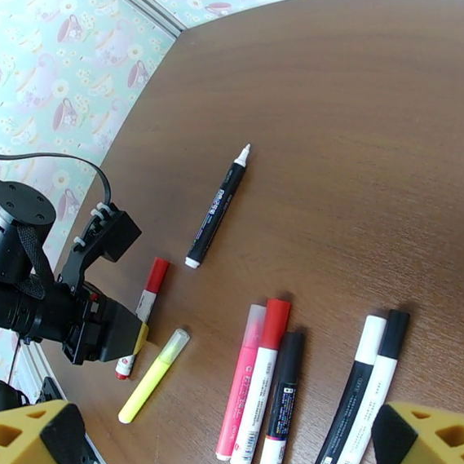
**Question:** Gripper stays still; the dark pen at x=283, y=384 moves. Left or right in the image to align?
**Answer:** left

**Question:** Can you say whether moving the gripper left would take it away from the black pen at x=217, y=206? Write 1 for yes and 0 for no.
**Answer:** 0

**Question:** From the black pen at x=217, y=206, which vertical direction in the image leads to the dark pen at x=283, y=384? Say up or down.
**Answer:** down

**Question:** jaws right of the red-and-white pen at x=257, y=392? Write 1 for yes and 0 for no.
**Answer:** 0

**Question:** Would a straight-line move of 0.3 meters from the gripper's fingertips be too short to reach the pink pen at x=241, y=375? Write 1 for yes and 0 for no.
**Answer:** 0

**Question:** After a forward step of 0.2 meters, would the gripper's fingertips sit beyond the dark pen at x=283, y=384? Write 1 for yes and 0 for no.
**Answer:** 1

